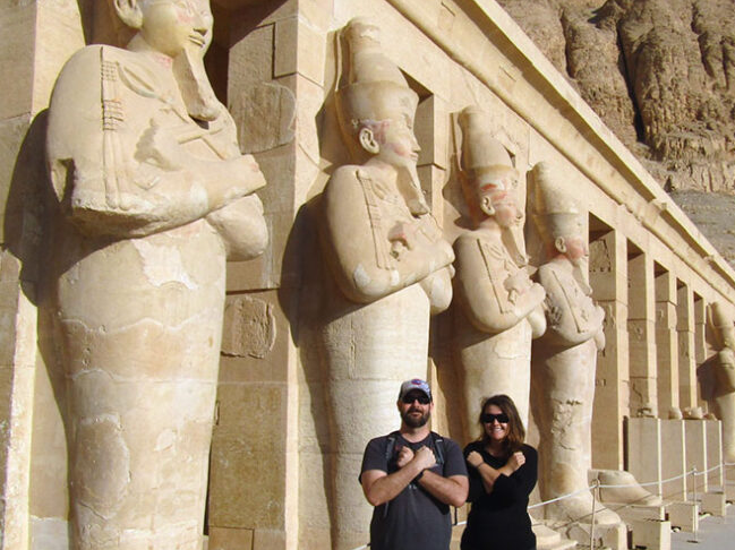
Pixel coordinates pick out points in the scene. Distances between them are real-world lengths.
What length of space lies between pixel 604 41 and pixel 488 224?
51.9m

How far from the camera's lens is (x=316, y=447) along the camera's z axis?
4.48 m

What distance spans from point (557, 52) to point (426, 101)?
4991 centimetres

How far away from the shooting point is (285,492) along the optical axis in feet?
14.4

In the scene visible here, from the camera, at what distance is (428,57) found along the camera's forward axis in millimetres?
6069

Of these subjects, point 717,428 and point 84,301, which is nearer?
point 84,301

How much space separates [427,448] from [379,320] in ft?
5.09

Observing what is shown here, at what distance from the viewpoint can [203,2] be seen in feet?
12.1

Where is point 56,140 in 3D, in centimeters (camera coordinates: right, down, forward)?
(-109, -47, 313)

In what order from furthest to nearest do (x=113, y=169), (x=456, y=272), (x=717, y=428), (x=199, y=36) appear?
(x=717, y=428) > (x=456, y=272) > (x=199, y=36) > (x=113, y=169)

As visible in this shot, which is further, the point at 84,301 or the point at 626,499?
the point at 626,499

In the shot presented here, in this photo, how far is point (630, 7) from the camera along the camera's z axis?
55.9 m

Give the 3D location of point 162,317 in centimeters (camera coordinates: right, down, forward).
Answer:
(-77, 16, 331)

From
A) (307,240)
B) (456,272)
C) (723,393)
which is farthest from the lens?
(723,393)

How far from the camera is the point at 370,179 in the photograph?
4.50 metres

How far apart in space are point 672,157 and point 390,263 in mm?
48442

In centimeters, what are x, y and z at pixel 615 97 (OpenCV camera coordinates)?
(1530, -1093, 5216)

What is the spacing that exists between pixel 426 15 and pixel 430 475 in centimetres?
399

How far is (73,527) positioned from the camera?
3.22 m

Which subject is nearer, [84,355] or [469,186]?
[84,355]

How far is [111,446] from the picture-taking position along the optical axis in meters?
3.19

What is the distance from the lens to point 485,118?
6165 millimetres

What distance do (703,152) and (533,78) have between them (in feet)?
148
